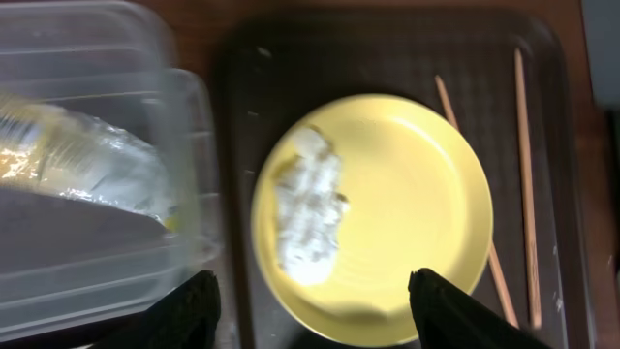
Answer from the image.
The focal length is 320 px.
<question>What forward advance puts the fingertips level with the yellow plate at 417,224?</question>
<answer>13.9 centimetres</answer>
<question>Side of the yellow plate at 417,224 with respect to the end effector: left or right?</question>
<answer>right</answer>
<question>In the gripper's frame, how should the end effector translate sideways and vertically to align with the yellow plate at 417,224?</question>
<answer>8.5 centimetres to the right, then 7.4 centimetres down</answer>
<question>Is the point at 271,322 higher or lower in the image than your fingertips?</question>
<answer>lower</answer>
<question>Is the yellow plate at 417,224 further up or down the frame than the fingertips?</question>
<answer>up</answer>
